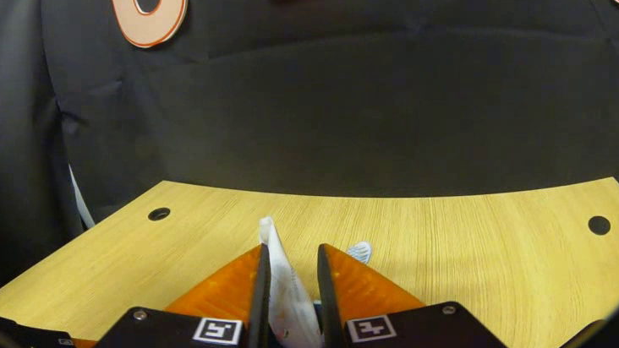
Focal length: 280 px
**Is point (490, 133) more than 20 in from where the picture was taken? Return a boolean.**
false

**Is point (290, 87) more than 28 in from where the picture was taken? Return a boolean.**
false

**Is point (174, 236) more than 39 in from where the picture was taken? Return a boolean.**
false

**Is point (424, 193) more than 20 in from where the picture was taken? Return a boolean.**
false

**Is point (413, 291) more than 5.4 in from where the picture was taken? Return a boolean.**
true

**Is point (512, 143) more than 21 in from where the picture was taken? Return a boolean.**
false

